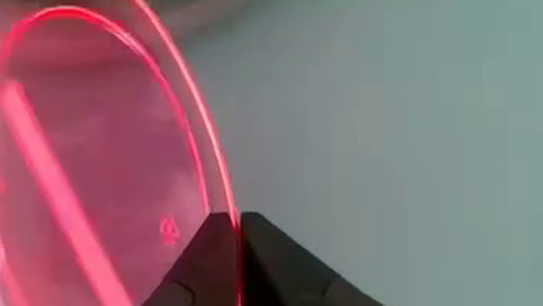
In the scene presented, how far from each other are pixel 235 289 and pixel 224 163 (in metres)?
0.136

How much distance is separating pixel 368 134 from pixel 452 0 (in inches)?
2.42

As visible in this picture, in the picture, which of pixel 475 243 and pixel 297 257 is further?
pixel 475 243

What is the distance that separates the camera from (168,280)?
73mm

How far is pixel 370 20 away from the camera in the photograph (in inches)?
8.34

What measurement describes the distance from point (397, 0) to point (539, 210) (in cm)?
9.5

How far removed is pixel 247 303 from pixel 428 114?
5.54 inches

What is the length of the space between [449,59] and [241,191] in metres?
0.095

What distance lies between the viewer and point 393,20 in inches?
8.34

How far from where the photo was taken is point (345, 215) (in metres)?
0.204

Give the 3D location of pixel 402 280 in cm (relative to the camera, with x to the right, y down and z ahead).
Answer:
(4.9, 4.9, 20.2)

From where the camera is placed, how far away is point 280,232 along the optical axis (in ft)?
0.315

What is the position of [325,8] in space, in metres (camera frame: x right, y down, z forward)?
(0.021, -0.059, 0.212)

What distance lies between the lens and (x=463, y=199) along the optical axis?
0.205 meters

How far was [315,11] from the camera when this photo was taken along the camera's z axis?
212mm

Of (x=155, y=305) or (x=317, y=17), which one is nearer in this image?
(x=155, y=305)

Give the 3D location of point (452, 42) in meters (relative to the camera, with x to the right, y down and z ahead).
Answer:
(0.069, -0.043, 0.211)

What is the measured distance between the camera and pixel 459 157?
206mm

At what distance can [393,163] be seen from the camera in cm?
20.6
